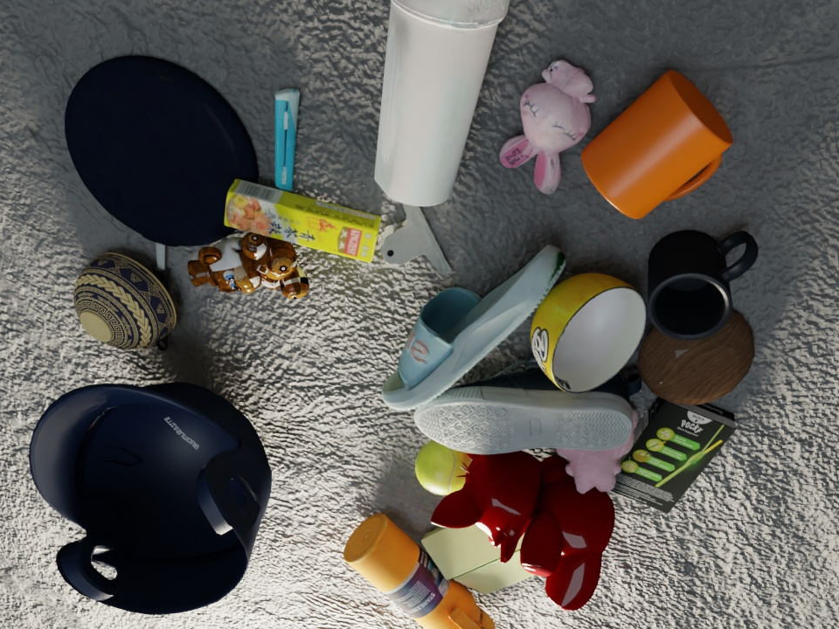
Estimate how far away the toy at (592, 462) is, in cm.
85.7
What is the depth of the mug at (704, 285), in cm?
71.8
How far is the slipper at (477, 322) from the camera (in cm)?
78.6
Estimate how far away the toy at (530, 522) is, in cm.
87.9
